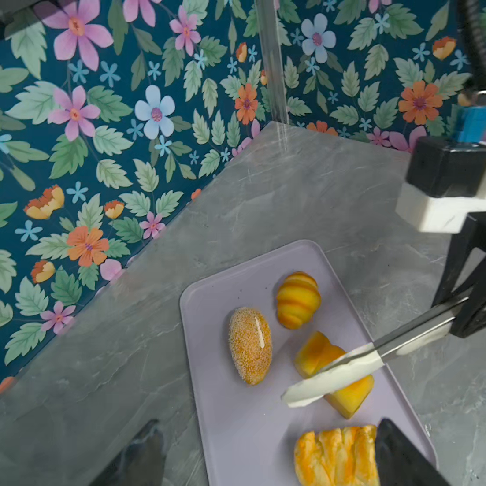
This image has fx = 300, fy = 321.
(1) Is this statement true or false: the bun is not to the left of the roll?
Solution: false
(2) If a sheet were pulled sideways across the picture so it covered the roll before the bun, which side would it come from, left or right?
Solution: right
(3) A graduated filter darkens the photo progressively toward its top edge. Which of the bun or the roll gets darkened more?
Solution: the bun
